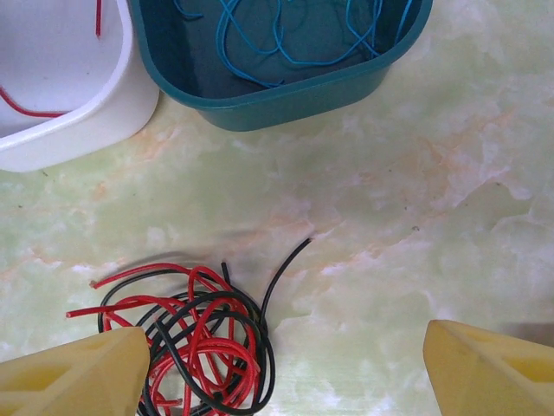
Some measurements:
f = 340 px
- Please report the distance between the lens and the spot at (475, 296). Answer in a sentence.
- The camera is 0.211 m from the spot at (475, 296).
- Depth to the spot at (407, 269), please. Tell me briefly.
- Looks like 0.217 m.
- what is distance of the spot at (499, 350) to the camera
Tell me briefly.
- Somewhere near 0.071 m.
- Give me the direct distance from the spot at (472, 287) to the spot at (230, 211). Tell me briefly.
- Just about 0.165 m.
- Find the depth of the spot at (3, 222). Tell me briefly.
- About 0.252 m.
